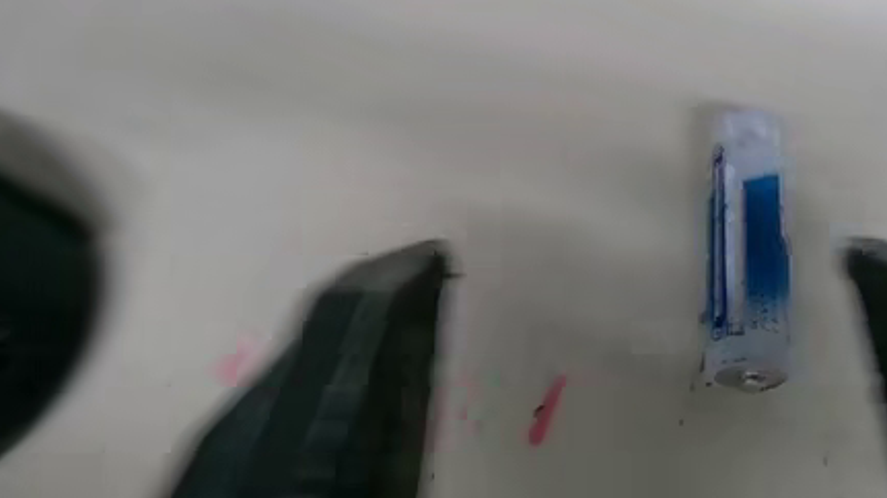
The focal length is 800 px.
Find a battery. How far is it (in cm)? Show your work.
Location: (746, 305)
Endpoints: (707, 249), (789, 252)
Size in the image = sqrt((789 - 707)^2 + (252 - 249)^2) = 82 px
Real size ≈ 1.3 cm
Depth = focal length * real size / size in the image = 800 * 1.3 / 82 = 12.7 cm
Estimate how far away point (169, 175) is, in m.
0.157
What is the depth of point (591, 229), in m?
0.145
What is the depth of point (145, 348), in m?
0.140
